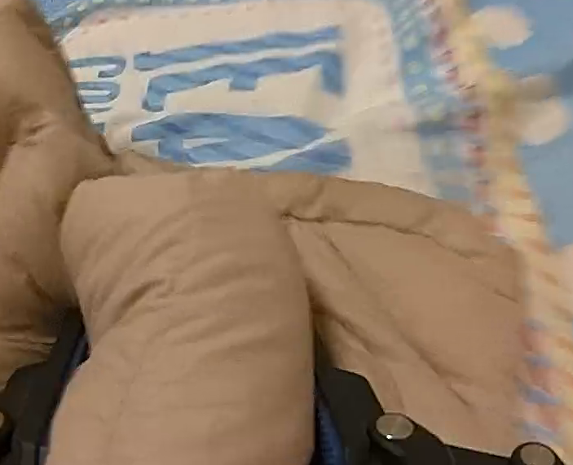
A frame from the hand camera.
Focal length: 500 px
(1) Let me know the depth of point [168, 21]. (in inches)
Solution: ~9.5 inches
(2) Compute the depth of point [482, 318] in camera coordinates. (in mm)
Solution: ~117 millimetres
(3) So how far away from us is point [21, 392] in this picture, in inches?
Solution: ~3.0 inches
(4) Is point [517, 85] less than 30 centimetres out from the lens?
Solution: yes
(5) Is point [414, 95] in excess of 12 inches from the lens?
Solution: no
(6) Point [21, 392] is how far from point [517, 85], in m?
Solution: ~0.197 metres
